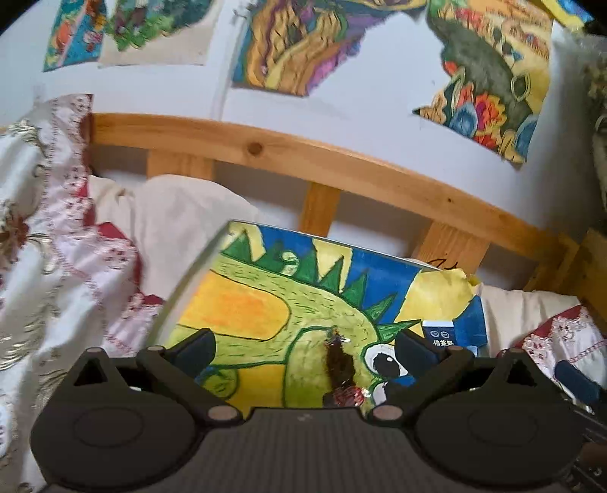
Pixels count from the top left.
If you measured straight from the tray located at (303, 303) to the pale wooden bed rail located at (340, 166) with a ruler, what would you get?
1. 19 centimeters
2. 9 centimeters
3. 40 centimeters
=> 1
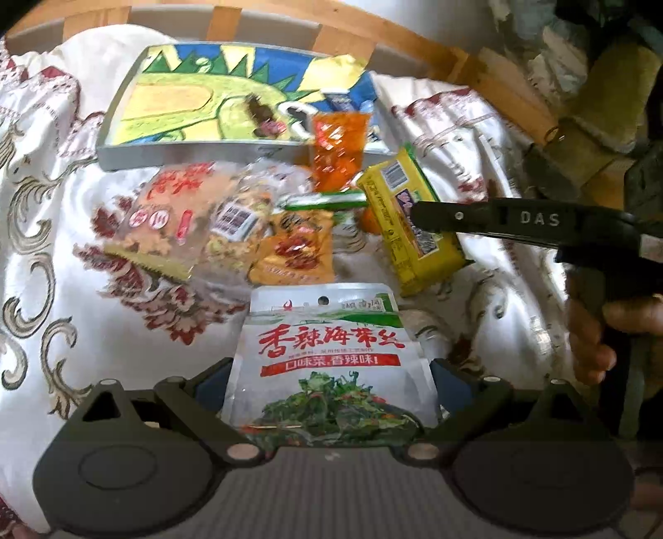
If you measured straight from the grey tray located at (124, 125) to the orange packet located at (298, 249) with a ruler, what would you get?
1. 49 centimeters
2. 27 centimeters
=> 2
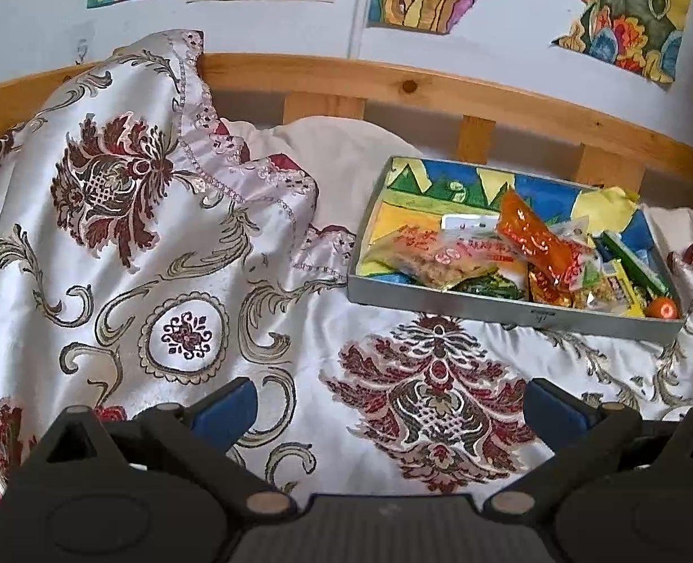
If you measured straight from the green packet located at (633, 262) to the orange packet located at (540, 236) with a ruler, what would you get?
1. 59 centimeters
2. 14 centimeters
3. 7 centimeters
4. 28 centimeters
=> 2
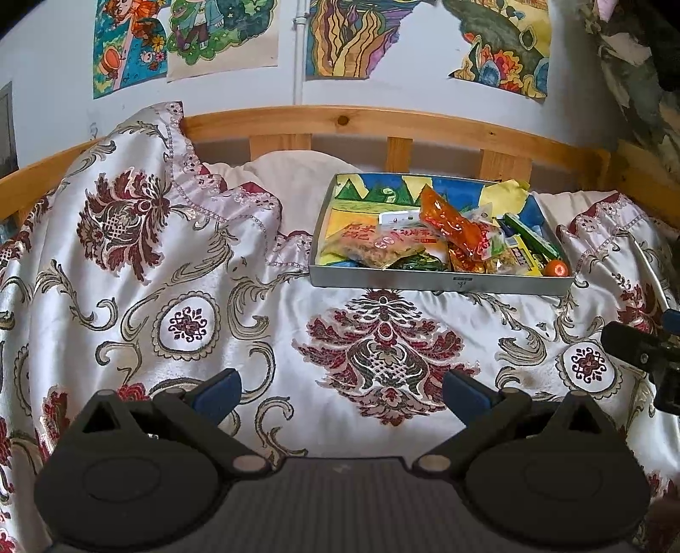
If you measured straight from the surface at (461, 38) to the floral satin bedspread located at (170, 264) with a ruler, what would you get?
1. 138 centimeters
2. 67 centimeters
=> 2
